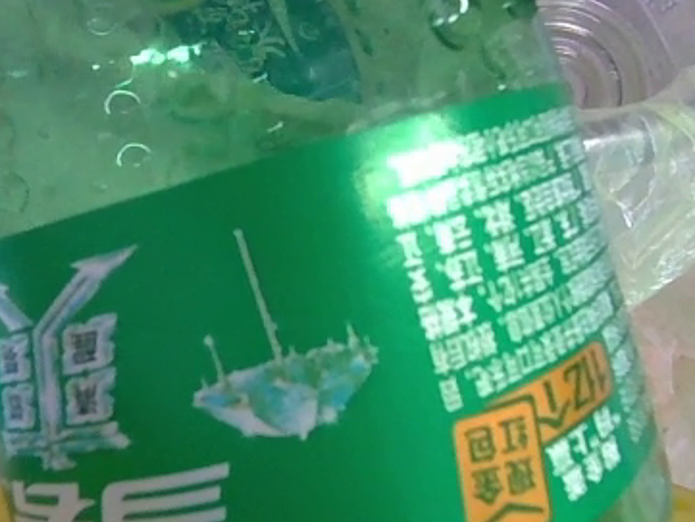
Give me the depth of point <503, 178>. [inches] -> 2.6 in
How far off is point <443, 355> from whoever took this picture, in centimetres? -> 6.3 cm
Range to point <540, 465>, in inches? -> 2.6 in
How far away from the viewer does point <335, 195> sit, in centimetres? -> 6.1 cm
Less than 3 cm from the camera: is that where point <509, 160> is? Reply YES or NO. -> NO
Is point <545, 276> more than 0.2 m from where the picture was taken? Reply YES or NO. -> NO
